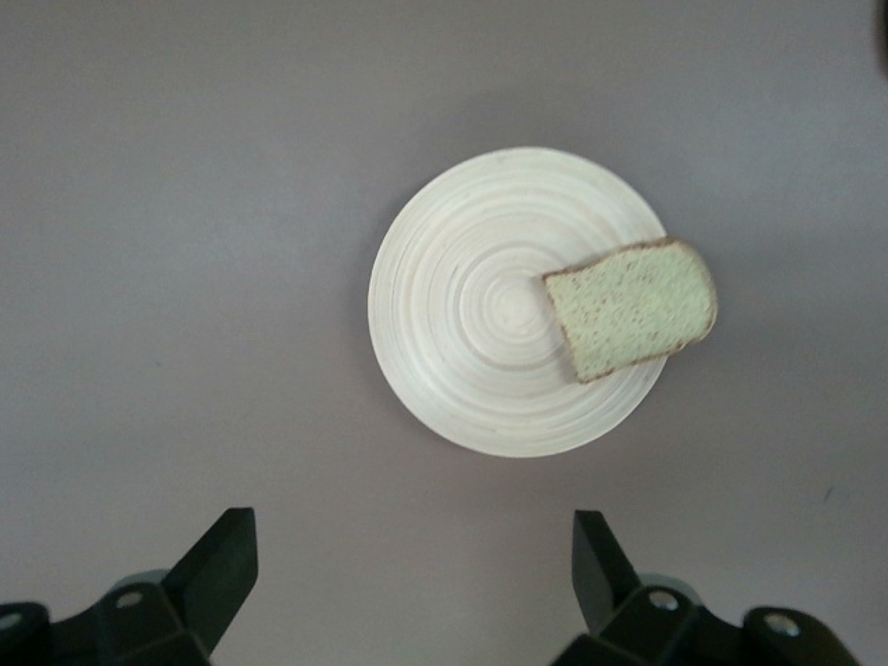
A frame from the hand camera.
**Question:** Distance of the plate located at [472, 335] from the lens, in millimetres? Just the number.
**Answer:** 558

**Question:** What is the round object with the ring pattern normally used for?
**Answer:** Holding or serving food

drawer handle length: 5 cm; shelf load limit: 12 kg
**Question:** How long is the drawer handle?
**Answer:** The drawer handle is 5 cm long.

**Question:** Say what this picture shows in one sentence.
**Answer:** A slice of bread rests on a round, pale plate on a plain grey surface, with two black gripper fingers at the bottom of the view.

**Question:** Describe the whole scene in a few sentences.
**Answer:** A round, whitish plate with a pattern of rings sits on a smooth grey surface. A slice of bread with a brown crust lies on its right side, sticking out past the rim. Two black gripper fingers reach in from the bottom corners.

